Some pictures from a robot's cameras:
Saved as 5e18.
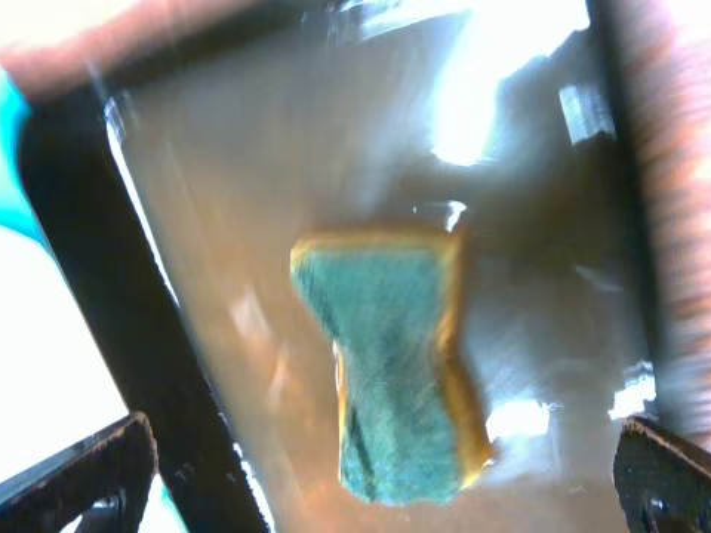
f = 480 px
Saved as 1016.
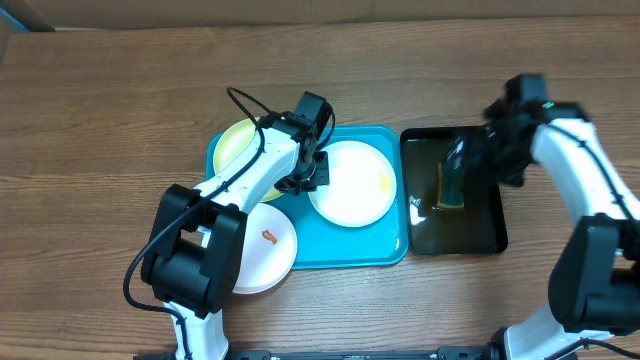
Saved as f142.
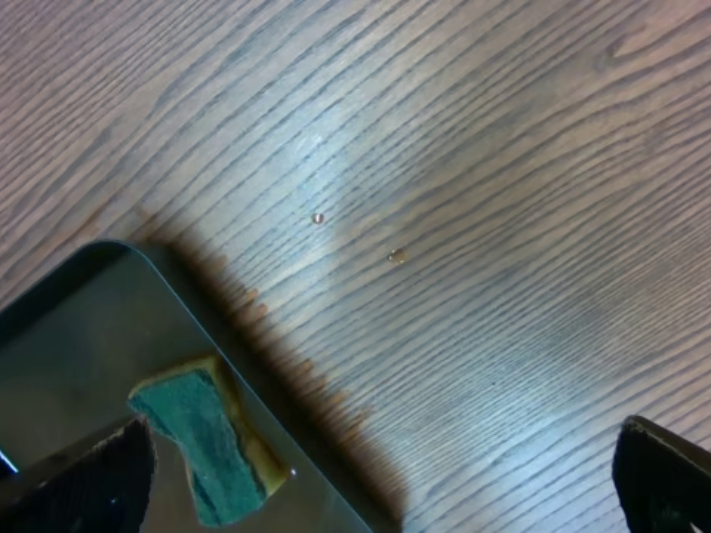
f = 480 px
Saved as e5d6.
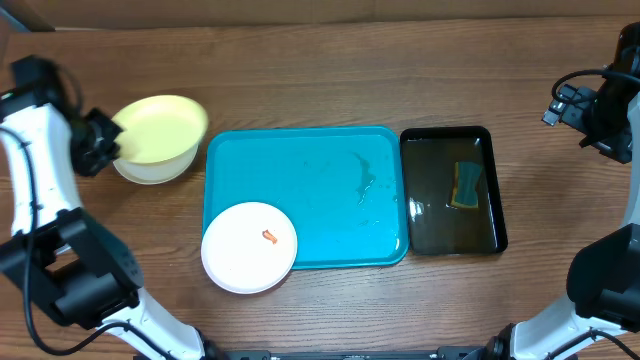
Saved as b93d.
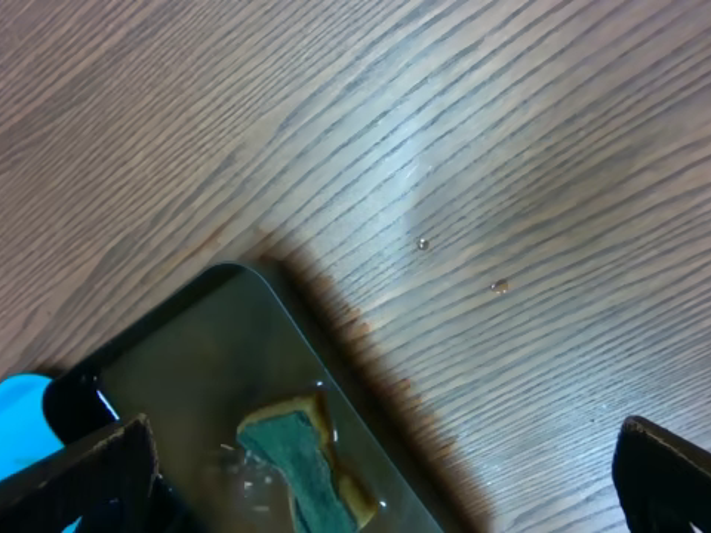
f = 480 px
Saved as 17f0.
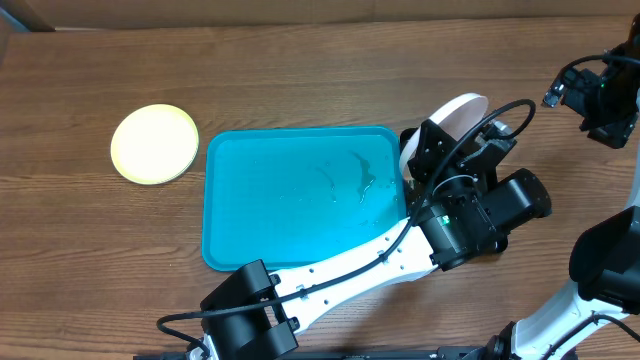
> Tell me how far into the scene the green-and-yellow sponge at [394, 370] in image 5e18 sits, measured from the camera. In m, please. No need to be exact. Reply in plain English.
Estimated at 0.16 m.
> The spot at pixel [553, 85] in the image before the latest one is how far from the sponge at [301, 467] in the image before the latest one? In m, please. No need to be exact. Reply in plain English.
About 0.25 m, straight-line.
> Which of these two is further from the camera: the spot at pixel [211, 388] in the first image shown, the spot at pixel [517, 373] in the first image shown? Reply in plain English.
The spot at pixel [211, 388] in the first image shown is the farther one.
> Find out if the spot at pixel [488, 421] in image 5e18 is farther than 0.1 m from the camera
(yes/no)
Yes
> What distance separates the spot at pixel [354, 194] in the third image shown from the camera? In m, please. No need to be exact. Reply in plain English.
0.26 m.
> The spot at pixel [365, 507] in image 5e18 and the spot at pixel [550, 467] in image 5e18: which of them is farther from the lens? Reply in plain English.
I think the spot at pixel [365, 507] in image 5e18.
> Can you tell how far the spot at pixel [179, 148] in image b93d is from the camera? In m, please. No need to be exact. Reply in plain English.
About 0.29 m from the camera.
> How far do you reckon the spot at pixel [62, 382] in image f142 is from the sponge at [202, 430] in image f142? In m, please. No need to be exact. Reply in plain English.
It comes to 0.10 m.
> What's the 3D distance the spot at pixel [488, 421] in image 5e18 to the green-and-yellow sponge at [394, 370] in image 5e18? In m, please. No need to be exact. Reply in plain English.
About 0.05 m, straight-line.
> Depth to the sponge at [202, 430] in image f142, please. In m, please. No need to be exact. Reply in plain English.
It's about 0.27 m away.
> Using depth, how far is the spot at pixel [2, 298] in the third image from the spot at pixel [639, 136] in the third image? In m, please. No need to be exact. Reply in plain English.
About 0.37 m apart.
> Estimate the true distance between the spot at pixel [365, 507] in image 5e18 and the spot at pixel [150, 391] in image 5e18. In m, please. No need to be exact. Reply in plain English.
0.10 m
